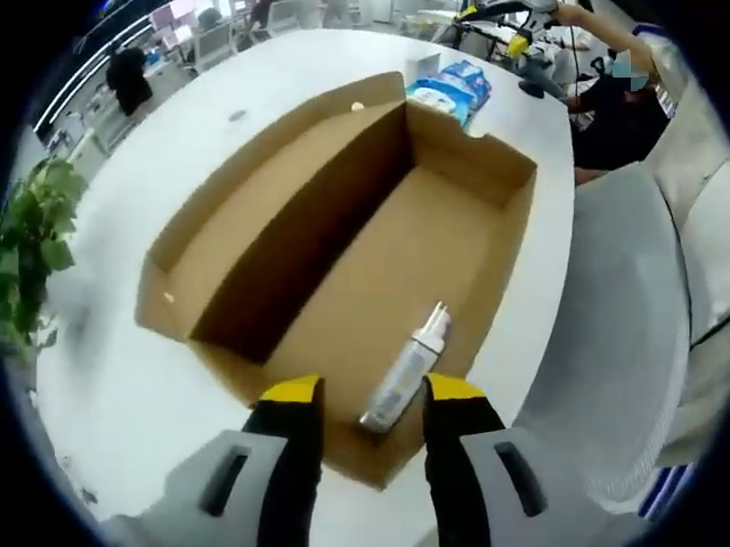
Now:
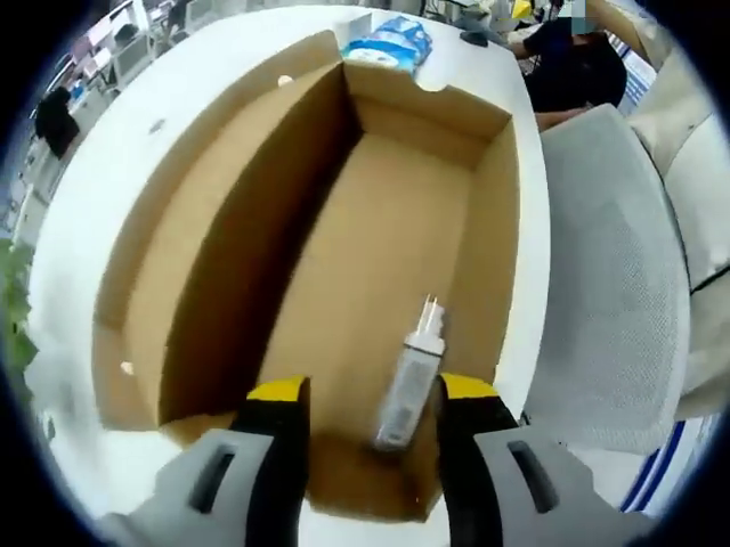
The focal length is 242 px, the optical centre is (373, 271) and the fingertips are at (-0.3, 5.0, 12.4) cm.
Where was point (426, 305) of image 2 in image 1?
[435, 310]
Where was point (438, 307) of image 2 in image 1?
[446, 314]
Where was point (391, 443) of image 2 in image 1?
[377, 421]
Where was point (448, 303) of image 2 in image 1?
[457, 315]
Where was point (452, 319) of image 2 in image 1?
[455, 327]
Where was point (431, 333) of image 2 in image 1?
[435, 333]
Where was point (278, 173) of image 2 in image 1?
[339, 184]
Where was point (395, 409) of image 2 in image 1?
[388, 392]
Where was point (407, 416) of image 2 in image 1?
[397, 399]
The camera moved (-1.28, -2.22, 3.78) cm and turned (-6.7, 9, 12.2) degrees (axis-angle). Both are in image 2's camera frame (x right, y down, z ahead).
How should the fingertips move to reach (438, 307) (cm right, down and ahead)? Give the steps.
Match in image 1: (446, 314)
Lens distortion: small
Without the rotation = (446, 314) rotated by (6.7, -9, -12.2) degrees = (410, 273)
Parallax in y = 273 - 307 = -34 px
Pixels from centre = 273 - 271 = 2 px
Depth = (focal length * move down - pixels from centre * move ahead) / parallax = (242 * (-2.22) - 2 * 3.78) / (-34) = (-537.24 - 7.56) / (-34) = -544.8 / (-34) = 16.0 cm
Right of the camera = (x - centre x) * depth / focal length = (438 - 373) * 16.0 / 242 = 4.3 cm
Down from the camera = (y - centre y) * depth / focal length = (307 - 271) * 16.0 / 242 = 2.4 cm
From the fingertips = (right, down, depth) - fingertips = (4.3, 2.4, 16.0) - (-0.3, 5.0, 12.4) = (4.6, -2.6, 3.6) cm
Would closing now pinch that exact spot? no
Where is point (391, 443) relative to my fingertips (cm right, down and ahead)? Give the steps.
Match in image 1: (377, 421)
Lens distortion: too large to triangulate
Estimated depth ~ 13.3 cm
Right of the camera ~ 1.2 cm
Down from the camera ~ 11.7 cm
From the fingertips = (right, down, depth) - fingertips = (1.2, 11.7, 13.3) - (-0.3, 5.0, 12.4) = (1.5, 6.7, 0.9) cm
Would closing now pinch that exact spot? no
